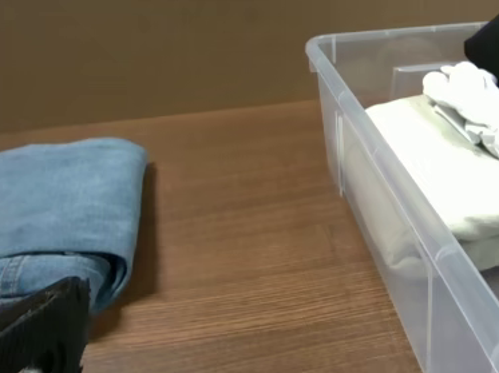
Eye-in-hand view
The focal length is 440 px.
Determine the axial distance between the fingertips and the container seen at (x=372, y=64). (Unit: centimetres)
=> 36.4
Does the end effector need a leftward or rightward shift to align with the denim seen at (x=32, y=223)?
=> left
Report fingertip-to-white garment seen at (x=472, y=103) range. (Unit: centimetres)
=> 33.0
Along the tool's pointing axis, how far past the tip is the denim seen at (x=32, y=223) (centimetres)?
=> 19.9
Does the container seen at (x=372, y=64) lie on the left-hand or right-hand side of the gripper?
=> right
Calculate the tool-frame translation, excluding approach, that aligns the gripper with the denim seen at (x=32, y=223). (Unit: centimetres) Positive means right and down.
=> -20.8, 12.7
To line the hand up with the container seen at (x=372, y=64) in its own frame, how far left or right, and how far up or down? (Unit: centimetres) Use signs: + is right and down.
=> 7.0, 4.9
